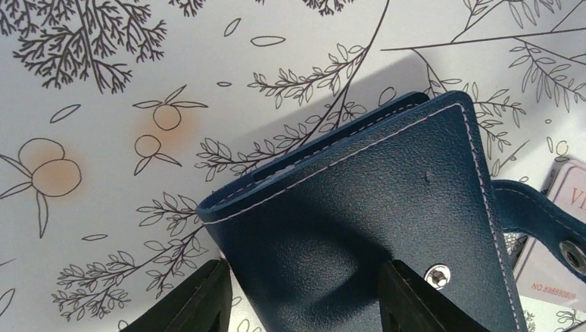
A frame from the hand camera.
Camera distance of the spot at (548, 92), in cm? ~11.4 centimetres.
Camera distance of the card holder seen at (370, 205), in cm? ~8.8 centimetres.
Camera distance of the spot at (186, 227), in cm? ~9.3 centimetres.
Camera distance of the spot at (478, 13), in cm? ~9.9 centimetres.
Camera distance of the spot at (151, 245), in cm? ~9.1 centimetres.
